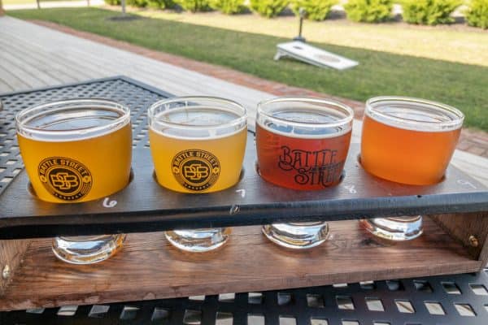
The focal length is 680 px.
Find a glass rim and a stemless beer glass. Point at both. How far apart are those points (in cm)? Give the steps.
Glass rim: pixel (65, 106), depth ~ 43.4 cm
Stemless beer glass: pixel (77, 162), depth ~ 38.4 cm
Gap in the image plane ~ 4.1 cm
Depth gap = 43.4 - 38.4 = 5.0 cm
Total distance = sqrt(gap in the image plane**2 + depth gap**2) = sqrt(4.1**2 + 5.0**2) = 6.5 cm
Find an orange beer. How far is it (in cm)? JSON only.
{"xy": [409, 139], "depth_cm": 41.2}
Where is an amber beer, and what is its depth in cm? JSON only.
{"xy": [302, 155], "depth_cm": 40.4}
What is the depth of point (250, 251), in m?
0.437
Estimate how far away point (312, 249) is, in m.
0.442
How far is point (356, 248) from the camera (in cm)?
44.5
